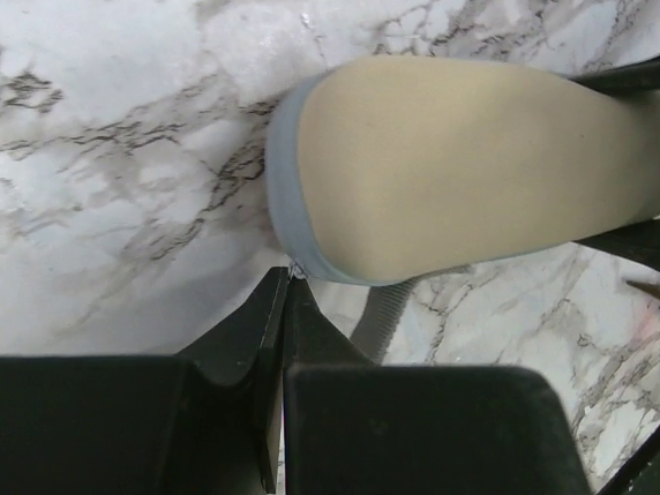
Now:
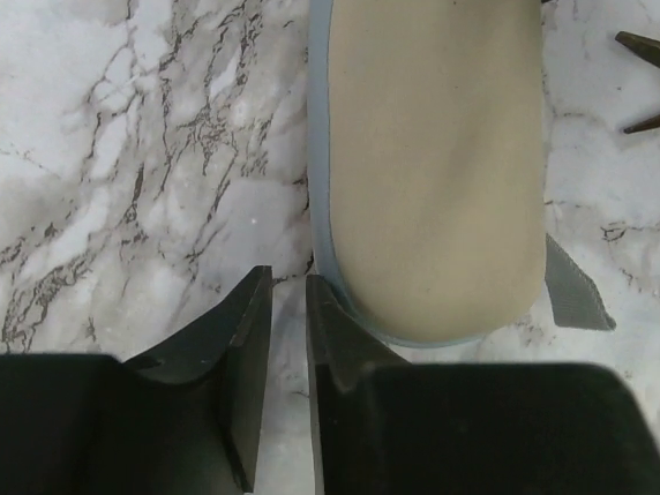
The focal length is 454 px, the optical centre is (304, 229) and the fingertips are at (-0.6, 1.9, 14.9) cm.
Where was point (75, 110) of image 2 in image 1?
[368, 29]
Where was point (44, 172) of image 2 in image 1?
[322, 61]
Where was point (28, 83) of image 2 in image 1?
out of view
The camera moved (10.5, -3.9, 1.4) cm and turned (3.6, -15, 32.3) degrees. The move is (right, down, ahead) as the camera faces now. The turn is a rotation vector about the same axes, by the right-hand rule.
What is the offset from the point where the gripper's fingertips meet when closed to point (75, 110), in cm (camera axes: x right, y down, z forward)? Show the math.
In image 1: (368, 29)
Lens distortion: small
Corrected for the turn = (368, 29) rotated by (-3.6, 15, -32.3) degrees = (372, 18)
Parallax in x = 372 - 75 = 297 px
Pixels from centre = 372 - 304 = 68 px
Depth = (focal length × move right - pixels from centre × move ahead) / parallax = (454 × 10.5 - 68 × 1.4) / 297 = (4767 - 95.2) / 297 = 4671.8 / 297 = 15.7 cm
Right of the camera = (x - centre x) × depth / focal length = (75 - 304) × 15.7 / 454 = -7.9 cm
Down from the camera = (y - centre y) × depth / focal length = (110 - 229) × 15.7 / 454 = -4.1 cm
Offset = (right, down, depth) - fingertips = (-7.9, -4.1, 15.7) - (-0.6, 1.9, 14.9) = (-7.3, -6.0, 0.8) cm
Between the fingers? no
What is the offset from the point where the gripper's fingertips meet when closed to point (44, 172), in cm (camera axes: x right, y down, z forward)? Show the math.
In image 1: (322, 61)
Lens distortion: small
Corrected for the turn = (322, 61) rotated by (-3.6, 15, -32.3) degrees = (350, 72)
Parallax in x = 350 - 44 = 306 px
Pixels from centre = 350 - 304 = 46 px
Depth = (focal length × move right - pixels from centre × move ahead) / parallax = (454 × 10.5 - 46 × 1.4) / 306 = (4767 - 64.4) / 306 = 4702.6 / 306 = 15.4 cm
Right of the camera = (x - centre x) × depth / focal length = (44 - 304) × 15.4 / 454 = -8.8 cm
Down from the camera = (y - centre y) × depth / focal length = (172 - 229) × 15.4 / 454 = -1.9 cm
Offset = (right, down, depth) - fingertips = (-8.8, -1.9, 15.4) - (-0.6, 1.9, 14.9) = (-8.2, -3.8, 0.5) cm
Between the fingers? no
